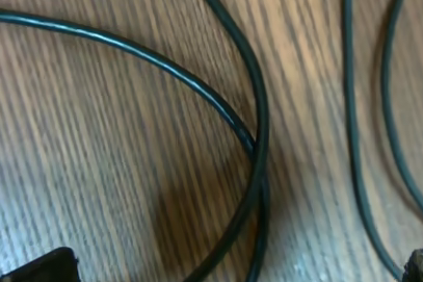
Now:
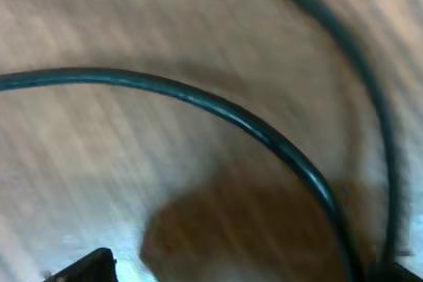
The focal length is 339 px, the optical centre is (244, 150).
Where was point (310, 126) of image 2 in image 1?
[214, 117]
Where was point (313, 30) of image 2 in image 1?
[233, 52]
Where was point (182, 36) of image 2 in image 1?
[137, 23]
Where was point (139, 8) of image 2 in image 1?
out of view
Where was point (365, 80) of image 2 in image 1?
[258, 97]
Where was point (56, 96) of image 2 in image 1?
[11, 31]
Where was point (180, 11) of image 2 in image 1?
[141, 4]
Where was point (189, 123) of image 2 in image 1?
[125, 89]
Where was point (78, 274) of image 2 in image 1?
on the gripper
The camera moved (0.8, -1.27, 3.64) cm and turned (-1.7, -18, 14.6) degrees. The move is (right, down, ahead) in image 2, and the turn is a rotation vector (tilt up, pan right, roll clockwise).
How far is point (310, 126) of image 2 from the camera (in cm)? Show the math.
In image 1: (214, 117)
Lens distortion: small
With the camera's turn undone = (214, 117) rotated by (1.7, 18, -14.6) degrees = (312, 101)
Disparity in y = 101 − 126 = -25 px
Pixels from centre = 101 − 150 = -49 px
Depth = (focal length × move down − pixels from centre × move ahead) ÷ disparity = (339 × (-1.27) − (-49) × 3.64) ÷ (-25) = (-430.53 − (-178.36)) ÷ (-25) = -252.17 ÷ (-25) = 10.1 cm
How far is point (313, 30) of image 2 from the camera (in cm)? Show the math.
In image 1: (233, 52)
Lens distortion: small
With the camera's turn undone = (233, 52) rotated by (1.7, 18, -14.6) degrees = (314, 30)
Disparity in x = 314 − 313 = 1 px, too small to triangulate
Depth ≈ 9.9 cm
